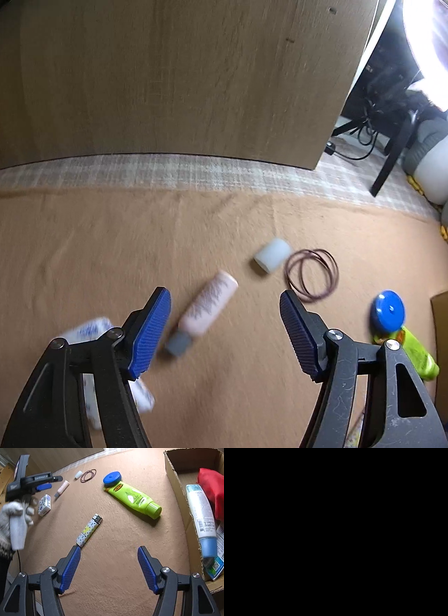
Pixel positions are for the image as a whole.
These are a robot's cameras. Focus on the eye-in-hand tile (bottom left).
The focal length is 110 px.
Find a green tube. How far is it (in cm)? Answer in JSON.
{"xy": [133, 500], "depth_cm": 22.1}
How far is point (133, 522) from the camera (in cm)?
21.7
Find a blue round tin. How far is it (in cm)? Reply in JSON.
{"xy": [112, 479], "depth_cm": 26.5}
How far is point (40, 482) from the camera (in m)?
0.221
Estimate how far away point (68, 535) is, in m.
0.277
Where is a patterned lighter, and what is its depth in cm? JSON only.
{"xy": [89, 530], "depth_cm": 24.2}
